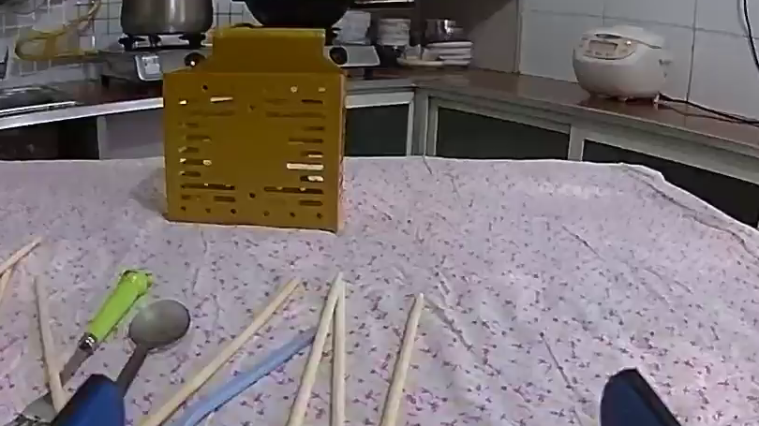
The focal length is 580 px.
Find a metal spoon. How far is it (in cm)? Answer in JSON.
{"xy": [157, 324], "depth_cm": 30.8}
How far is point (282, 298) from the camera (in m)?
0.36
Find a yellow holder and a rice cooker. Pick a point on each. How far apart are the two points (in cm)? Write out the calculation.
Yellow holder: pixel (256, 121), depth ≈ 46.2 cm
Rice cooker: pixel (620, 62), depth ≈ 135.6 cm
Difference across the image ≈ 81.8 cm
Depth difference = 135.6 - 46.2 = 89.4 cm
Distance = √(difference across the image² + depth difference²) = √(81.8² + 89.4²) = 121.2 cm
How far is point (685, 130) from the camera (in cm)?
105.7
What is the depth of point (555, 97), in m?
1.42
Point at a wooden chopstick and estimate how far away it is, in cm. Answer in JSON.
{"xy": [412, 324], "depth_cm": 33.4}
